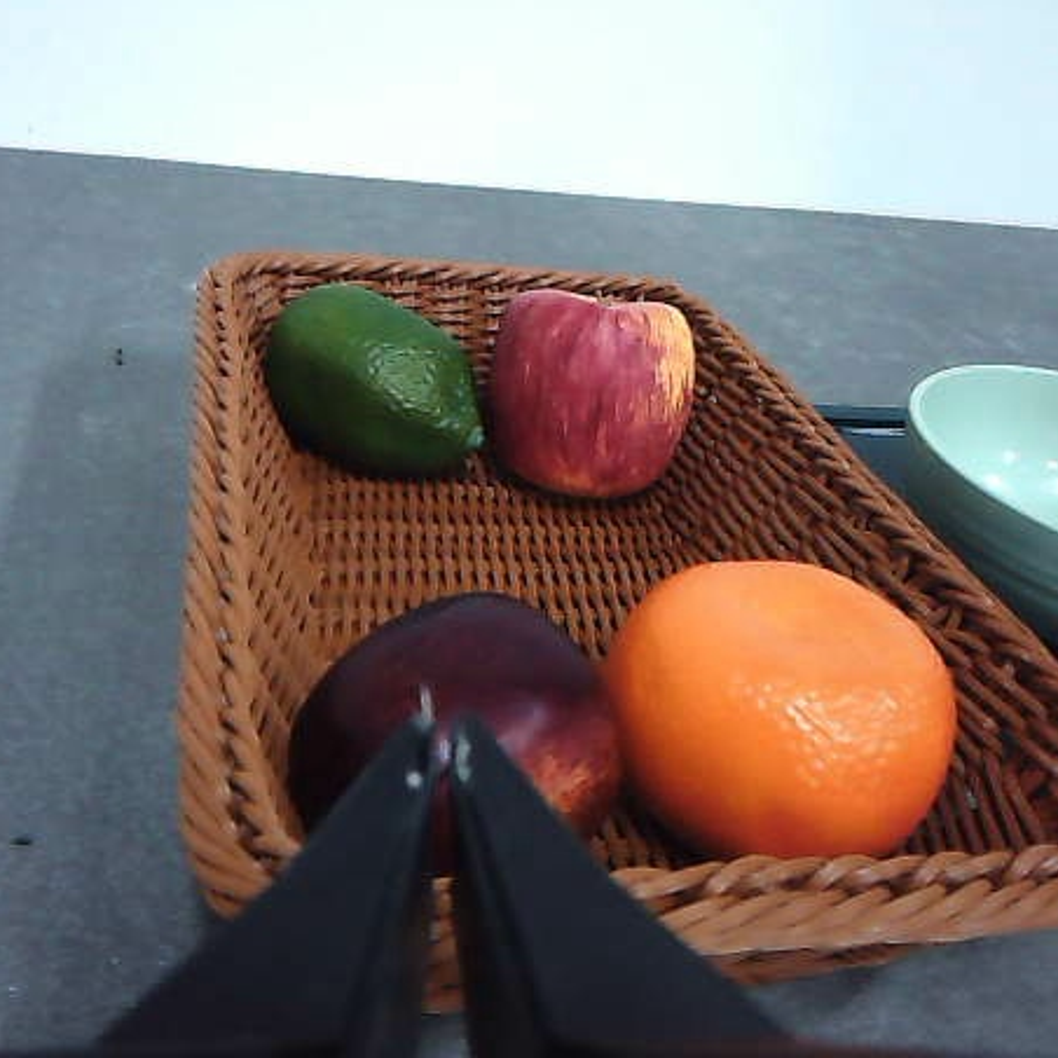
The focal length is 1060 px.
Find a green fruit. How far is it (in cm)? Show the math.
Location: (371, 385)
Opposite edges: (272, 334), (481, 439)
Apparent size = √((481 - 272)² + (439 - 334)²) = 234 px
Physical size ≈ 8.0 cm
Depth = focal length × physical size / apparent size = 1060 × 8.0 / 234 = 36.2 cm
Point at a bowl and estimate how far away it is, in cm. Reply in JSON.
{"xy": [1021, 450], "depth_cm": 41.4}
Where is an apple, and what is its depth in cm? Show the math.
Location: (591, 380)
Opposite edges: (490, 384), (690, 407)
Apparent size = √((690 - 490)² + (407 - 384)²) = 201 px
Physical size ≈ 6.7 cm
Depth = focal length × physical size / apparent size = 1060 × 6.7 / 201 = 35.3 cm
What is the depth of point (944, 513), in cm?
34.5
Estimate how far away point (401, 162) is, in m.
0.706
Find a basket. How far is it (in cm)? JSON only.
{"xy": [986, 860], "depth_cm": 19.4}
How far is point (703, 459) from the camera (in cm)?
37.4
